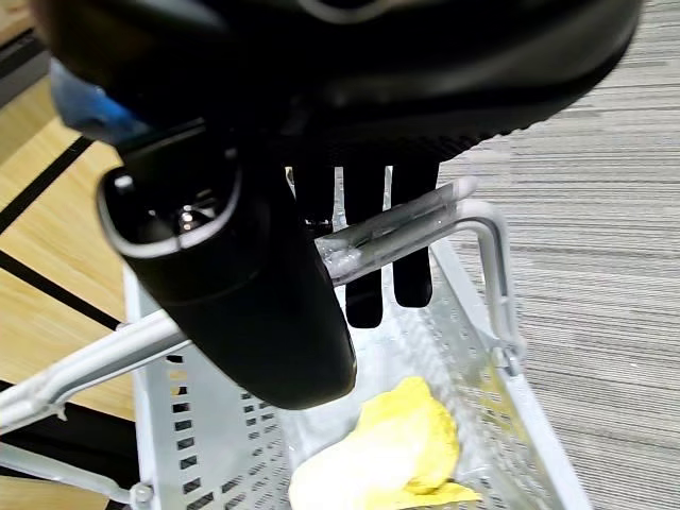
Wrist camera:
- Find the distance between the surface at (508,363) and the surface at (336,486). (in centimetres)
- 23.1 cm
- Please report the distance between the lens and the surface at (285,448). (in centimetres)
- 34.2 cm
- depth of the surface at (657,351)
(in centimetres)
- 51.4 cm
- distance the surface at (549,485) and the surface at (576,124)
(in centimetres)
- 102.4 cm
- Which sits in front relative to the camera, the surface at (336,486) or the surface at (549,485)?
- The surface at (549,485)
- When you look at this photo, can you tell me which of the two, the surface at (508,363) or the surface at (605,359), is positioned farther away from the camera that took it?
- The surface at (605,359)
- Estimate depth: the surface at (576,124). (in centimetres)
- 89.0 cm
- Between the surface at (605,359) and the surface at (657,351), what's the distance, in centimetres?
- 8.0 cm
